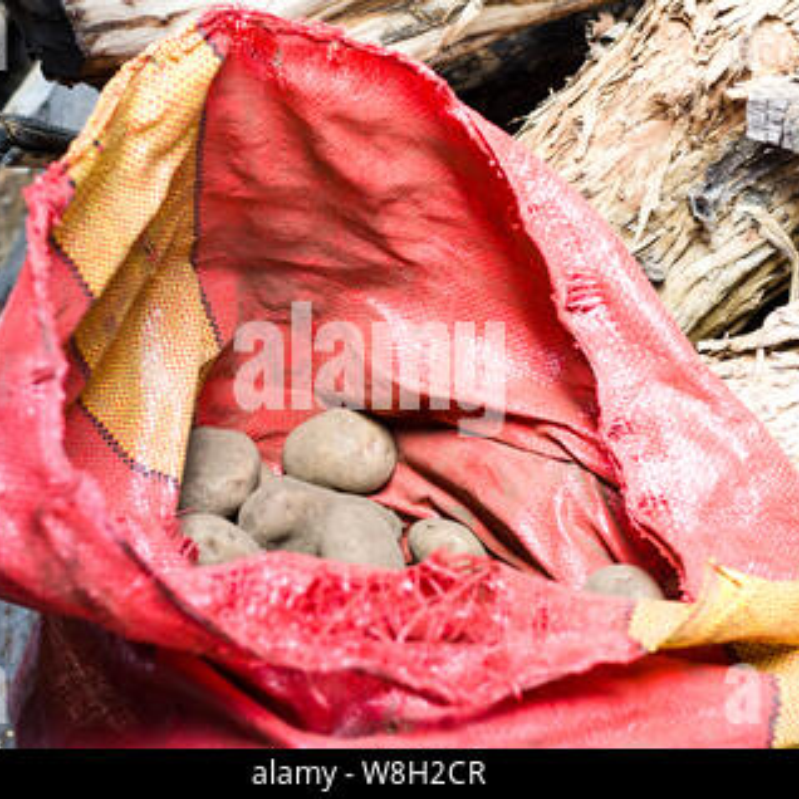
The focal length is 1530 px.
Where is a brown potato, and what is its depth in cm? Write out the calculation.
Position in the image: (315, 518)
Endpoints: (239, 511), (403, 528)
Apparent size = √((403 - 239)² + (528 - 511)²) = 165 px
Physical size ≈ 8.9 cm
Distance = focal length · physical size / apparent size = 1530 · 8.9 / 165 = 82.5 cm
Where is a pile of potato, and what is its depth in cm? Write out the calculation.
Position in the image: (327, 503)
Endpoints: (187, 473), (659, 589)
Apparent size = √((659 - 187)² + (589 - 473)²) = 486 px
Physical size ≈ 26.7 cm
Distance = focal length · physical size / apparent size = 1530 · 26.7 / 486 = 84.1 cm
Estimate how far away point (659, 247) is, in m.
0.91
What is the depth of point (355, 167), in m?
0.83
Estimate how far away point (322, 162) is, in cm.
83.2
